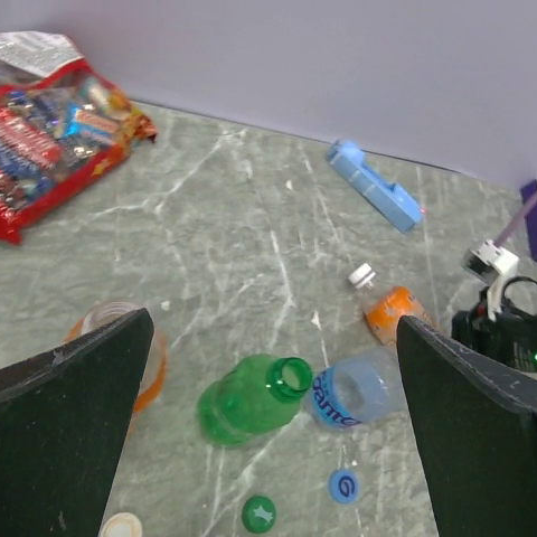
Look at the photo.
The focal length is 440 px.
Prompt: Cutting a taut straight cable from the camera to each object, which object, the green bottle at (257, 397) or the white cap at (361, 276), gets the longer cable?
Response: the white cap

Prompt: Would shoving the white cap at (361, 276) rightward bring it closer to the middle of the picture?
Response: no

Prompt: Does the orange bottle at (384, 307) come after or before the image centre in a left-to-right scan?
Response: after

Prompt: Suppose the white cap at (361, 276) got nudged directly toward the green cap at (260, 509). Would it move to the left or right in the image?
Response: left

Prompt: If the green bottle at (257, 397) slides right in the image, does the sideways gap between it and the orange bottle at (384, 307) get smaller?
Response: yes

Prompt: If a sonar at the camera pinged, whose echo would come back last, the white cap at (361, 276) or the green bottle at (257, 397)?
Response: the white cap

